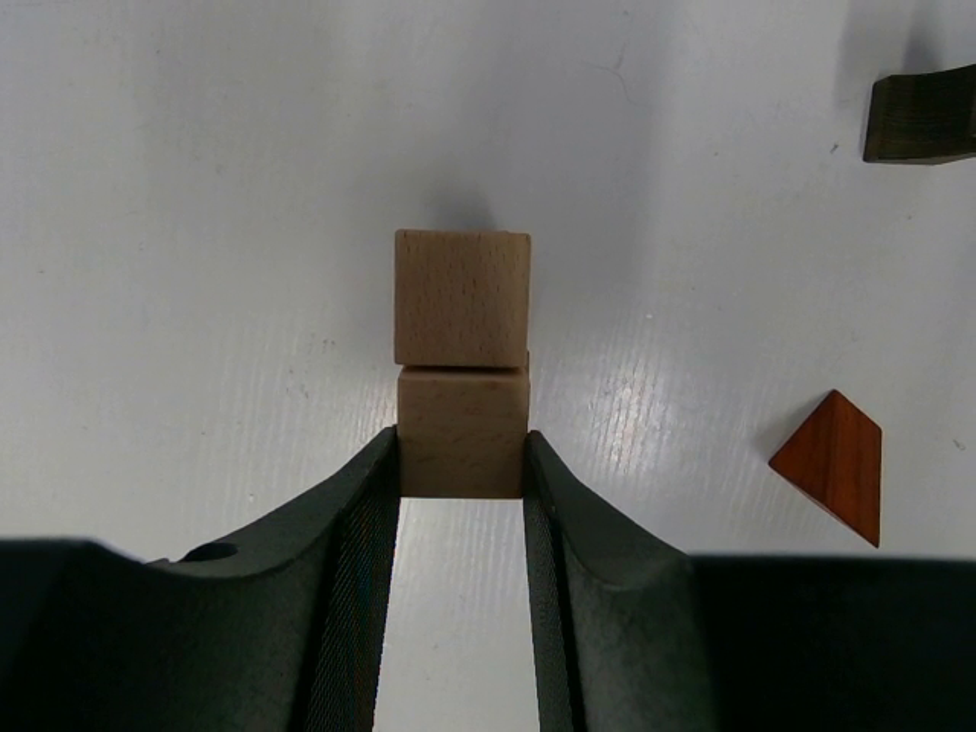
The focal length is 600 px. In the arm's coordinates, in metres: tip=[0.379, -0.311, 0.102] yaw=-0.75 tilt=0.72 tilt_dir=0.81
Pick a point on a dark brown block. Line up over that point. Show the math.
Dark brown block: pixel (831, 456)
Going straight down, the gripper lands at: (462, 440)
Offset right in the picture ≈ 0.138 m
Offset up in the picture ≈ -0.028 m
Picture right, in the arm's axes = (cos(yaw), sin(yaw)) = (cos(-0.75), sin(-0.75)) = (0.732, -0.682)
Picture up, in the arm's axes = (-sin(yaw), cos(yaw)) = (0.682, 0.732)
Move = offset right × picture right + offset up × picture up = 0.138 × (0.732, -0.682) + (-0.028) × (0.682, 0.732) = (0.082, -0.115) m
Goal = tip + move = (0.379, -0.311) + (0.082, -0.115) = (0.461, -0.426) m
Distance to move = √(0.082² + (-0.115)²) = 0.141 m
Lined up before moving (within 0.02 m)? 0.141 ≥ 0.02, so no
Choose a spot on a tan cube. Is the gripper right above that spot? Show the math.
Tan cube: pixel (462, 281)
Going straight down, the gripper lands at: (462, 440)
Offset right in the picture ≈ 0.001 m
Offset up in the picture ≈ 0.039 m
Picture right, in the arm's axes = (cos(yaw), sin(yaw)) = (cos(-0.75), sin(-0.75)) = (0.732, -0.682)
Picture up, in the arm's axes = (-sin(yaw), cos(yaw)) = (0.682, 0.732)
Move = offset right × picture right + offset up × picture up = 0.001 × (0.732, -0.682) + 0.039 × (0.682, 0.732) = (0.027, 0.028) m
Goal = tip + move = (0.379, -0.311) + (0.027, 0.028) = (0.406, -0.283) m
Distance to move = √(0.027² + 0.028²) = 0.039 m
Lined up (within 0.02 m)? 0.039 ≥ 0.02, so no
